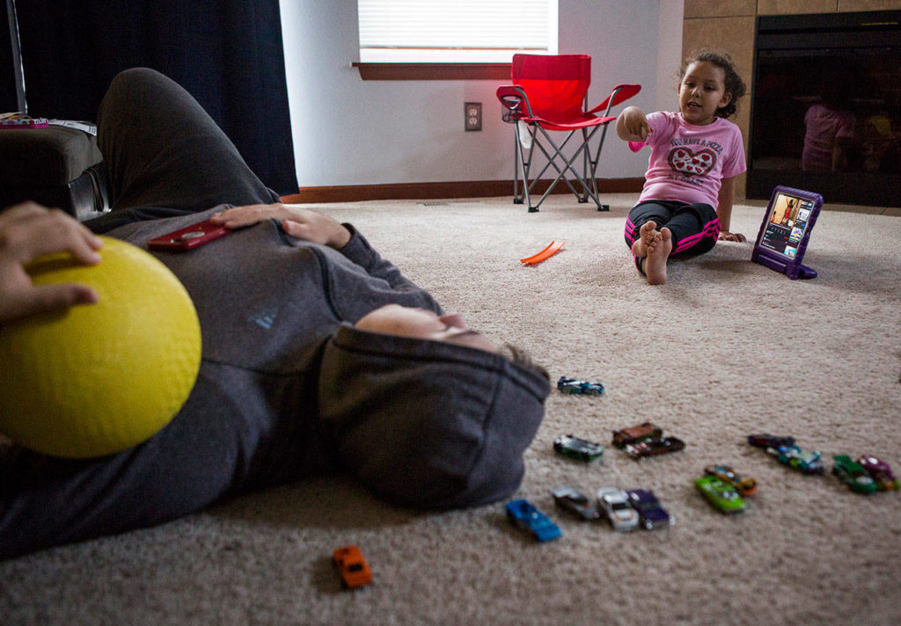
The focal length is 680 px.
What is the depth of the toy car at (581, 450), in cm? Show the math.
Endpoints: (553, 441), (601, 456)
True span ~ 6.7 cm
Span in pixels = sqrt((601 - 553)**2 + (456 - 441)**2) = 50 px
Depth = focal length * true span / span in pixels = 680 * 6.7 / 50 = 91.1 cm
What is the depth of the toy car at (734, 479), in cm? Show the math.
Endpoints: (708, 465), (755, 491)
True span ~ 6.6 cm
Span in pixels = sqrt((755 - 708)**2 + (491 - 465)**2) = 54 px
Depth = focal length * true span / span in pixels = 680 * 6.6 / 54 = 83.1 cm
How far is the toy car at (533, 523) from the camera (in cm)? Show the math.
Endpoints: (508, 502), (555, 539)
True span ~ 6.8 cm
Span in pixels = sqrt((555 - 508)**2 + (539 - 502)**2) = 60 px
Depth = focal length * true span / span in pixels = 680 * 6.8 / 60 = 77.1 cm
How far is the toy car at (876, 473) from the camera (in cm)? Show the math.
Endpoints: (867, 455), (894, 491)
True span ~ 5.6 cm
Span in pixels = sqrt((894 - 867)**2 + (491 - 455)**2) = 45 px
Depth = focal length * true span / span in pixels = 680 * 5.6 / 45 = 84.6 cm
